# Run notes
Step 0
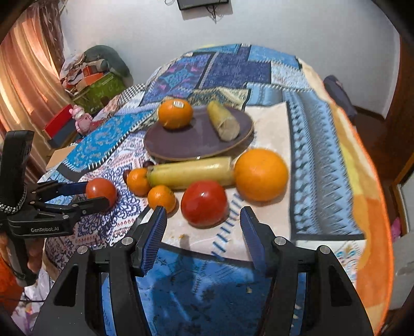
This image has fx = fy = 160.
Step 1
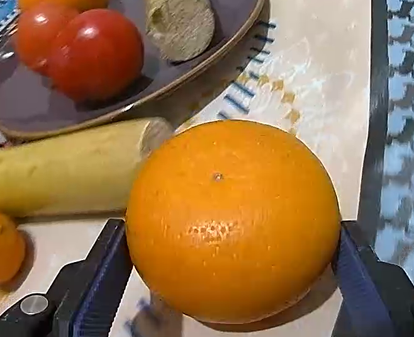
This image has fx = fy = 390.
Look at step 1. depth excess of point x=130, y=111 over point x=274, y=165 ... 62 mm
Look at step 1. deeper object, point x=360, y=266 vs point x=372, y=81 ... Point x=372, y=81
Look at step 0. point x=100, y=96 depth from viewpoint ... 1151 mm
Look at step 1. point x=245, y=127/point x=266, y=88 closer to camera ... Point x=245, y=127
